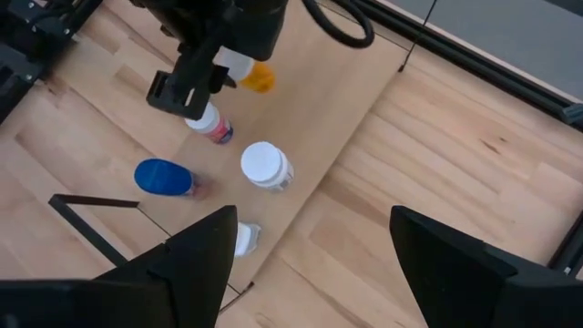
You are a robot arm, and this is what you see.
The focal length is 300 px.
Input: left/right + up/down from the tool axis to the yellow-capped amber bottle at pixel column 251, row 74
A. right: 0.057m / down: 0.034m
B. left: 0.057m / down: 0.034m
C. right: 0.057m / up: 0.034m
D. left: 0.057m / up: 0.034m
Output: D. left: 0.057m / up: 0.034m
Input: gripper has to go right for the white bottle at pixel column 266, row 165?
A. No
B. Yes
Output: A. No
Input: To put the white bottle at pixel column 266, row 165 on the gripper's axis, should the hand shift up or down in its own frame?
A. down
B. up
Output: A. down
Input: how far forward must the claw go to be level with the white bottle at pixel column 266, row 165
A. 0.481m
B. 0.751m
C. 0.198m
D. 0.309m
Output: C. 0.198m
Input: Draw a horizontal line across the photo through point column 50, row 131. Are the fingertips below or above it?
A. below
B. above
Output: A. below
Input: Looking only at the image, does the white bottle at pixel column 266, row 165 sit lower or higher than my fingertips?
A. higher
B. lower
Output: A. higher
